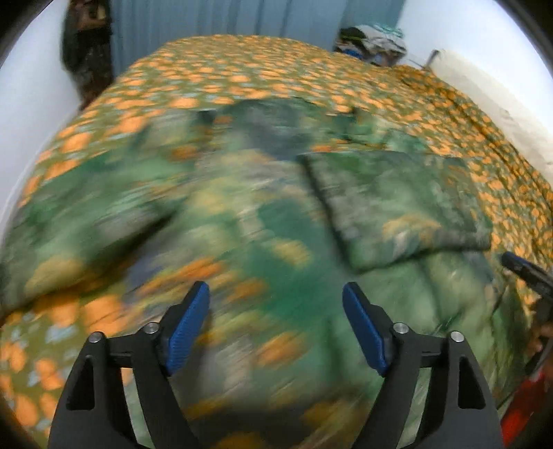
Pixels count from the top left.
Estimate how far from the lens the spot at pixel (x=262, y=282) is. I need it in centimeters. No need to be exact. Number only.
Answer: 15
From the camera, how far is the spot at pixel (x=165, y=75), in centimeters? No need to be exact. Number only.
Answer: 47
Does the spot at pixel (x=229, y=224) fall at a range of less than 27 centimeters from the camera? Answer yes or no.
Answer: yes
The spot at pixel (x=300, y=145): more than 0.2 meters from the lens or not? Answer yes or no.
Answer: yes
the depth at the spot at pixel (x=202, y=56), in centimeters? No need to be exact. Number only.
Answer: 61
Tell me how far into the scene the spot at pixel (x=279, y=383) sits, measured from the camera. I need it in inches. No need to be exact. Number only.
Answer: 4
